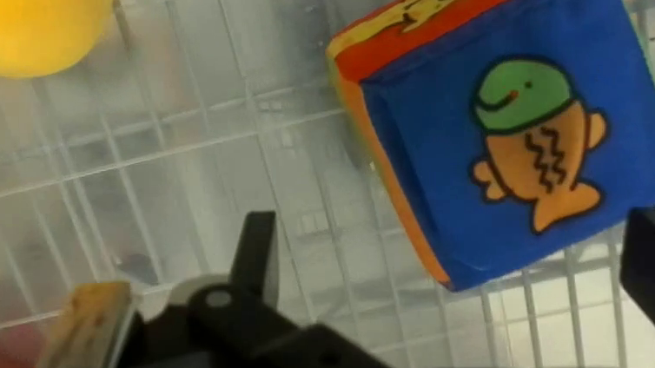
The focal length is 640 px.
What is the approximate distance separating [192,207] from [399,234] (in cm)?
9.1

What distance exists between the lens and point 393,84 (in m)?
0.161

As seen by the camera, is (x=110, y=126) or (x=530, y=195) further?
(x=110, y=126)

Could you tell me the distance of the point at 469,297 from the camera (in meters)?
0.297

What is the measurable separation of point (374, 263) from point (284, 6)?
0.393 feet

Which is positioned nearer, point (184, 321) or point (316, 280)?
point (184, 321)

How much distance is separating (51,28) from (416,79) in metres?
0.112

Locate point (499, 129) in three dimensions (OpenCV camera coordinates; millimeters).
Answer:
(45, -14, 165)

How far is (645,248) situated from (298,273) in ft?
0.550

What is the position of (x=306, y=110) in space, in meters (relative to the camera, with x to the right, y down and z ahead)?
(-0.009, -0.030, 0.261)

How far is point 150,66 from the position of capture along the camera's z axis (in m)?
0.253

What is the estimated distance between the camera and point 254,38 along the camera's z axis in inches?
9.85

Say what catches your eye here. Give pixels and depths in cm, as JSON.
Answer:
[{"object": "toy block", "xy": [518, 130], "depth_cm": 16.5}]

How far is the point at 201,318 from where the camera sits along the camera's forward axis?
4.44 inches

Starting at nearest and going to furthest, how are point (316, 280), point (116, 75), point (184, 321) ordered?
1. point (184, 321)
2. point (116, 75)
3. point (316, 280)

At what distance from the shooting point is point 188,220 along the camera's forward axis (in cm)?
27.9

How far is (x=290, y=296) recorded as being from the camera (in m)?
0.295

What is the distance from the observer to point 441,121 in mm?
164
